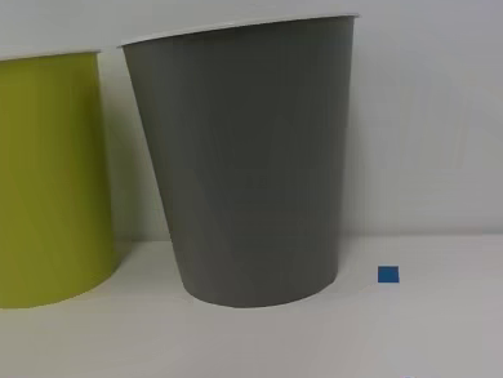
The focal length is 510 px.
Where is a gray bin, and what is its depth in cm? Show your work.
Pixel: (246, 152)
Endpoints: (237, 26), (275, 304)
Apparent size = √((275 − 237)² + (304 − 26)²) = 281 px
Actual size ≈ 22.3 cm
Distance = focal length × actual size ÷ apparent size = 510 × 22.3 ÷ 281 = 40.5 cm
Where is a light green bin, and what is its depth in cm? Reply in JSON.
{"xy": [19, 176], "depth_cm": 44.9}
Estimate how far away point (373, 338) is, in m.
0.375
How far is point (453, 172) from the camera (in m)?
0.524
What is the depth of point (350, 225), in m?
0.572
